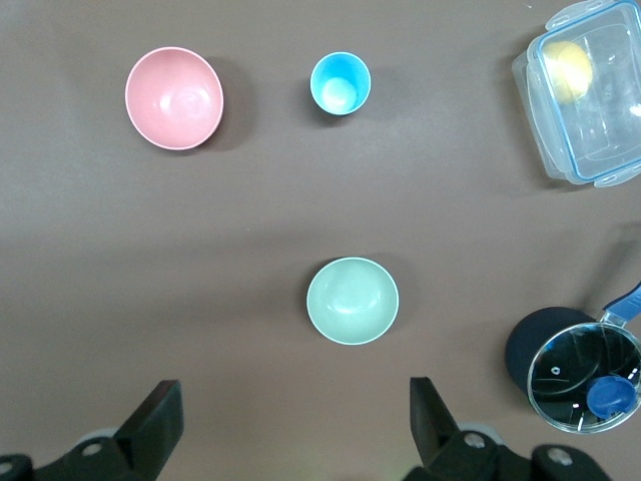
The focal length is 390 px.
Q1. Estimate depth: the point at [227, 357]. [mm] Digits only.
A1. 645

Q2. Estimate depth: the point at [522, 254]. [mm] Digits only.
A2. 605

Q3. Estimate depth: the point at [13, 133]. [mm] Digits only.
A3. 592

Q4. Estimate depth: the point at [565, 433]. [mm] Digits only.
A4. 655

